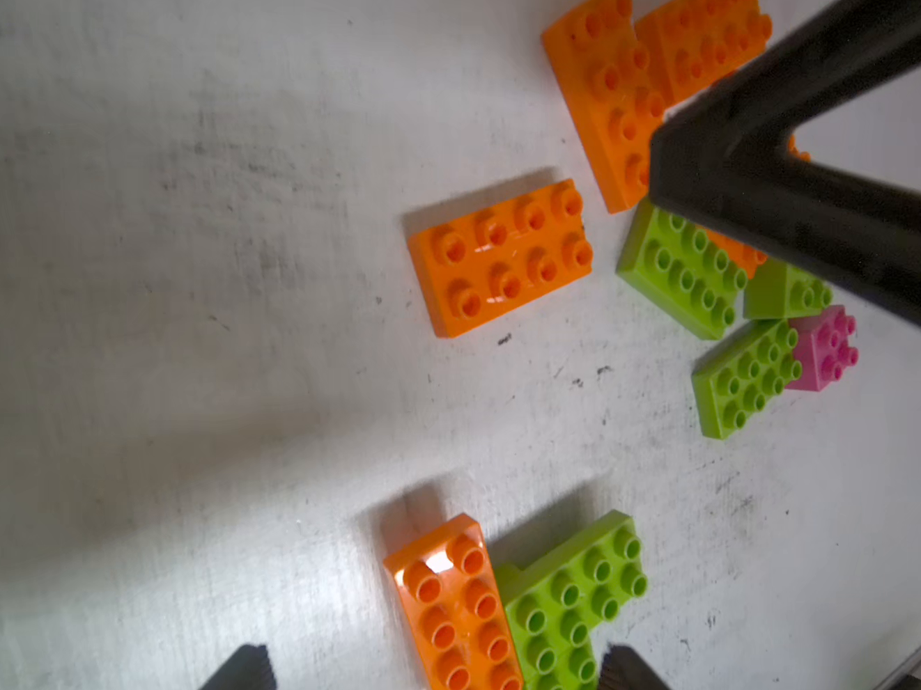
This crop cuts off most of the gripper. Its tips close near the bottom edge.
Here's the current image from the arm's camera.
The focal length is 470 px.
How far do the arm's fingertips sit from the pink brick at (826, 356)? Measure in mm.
~248 mm
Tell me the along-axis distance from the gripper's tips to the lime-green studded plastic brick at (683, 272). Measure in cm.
~12.3 cm
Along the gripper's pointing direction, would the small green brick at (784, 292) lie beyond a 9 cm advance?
yes
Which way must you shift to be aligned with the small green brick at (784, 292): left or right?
right
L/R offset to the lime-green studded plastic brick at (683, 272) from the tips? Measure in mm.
right: 97 mm
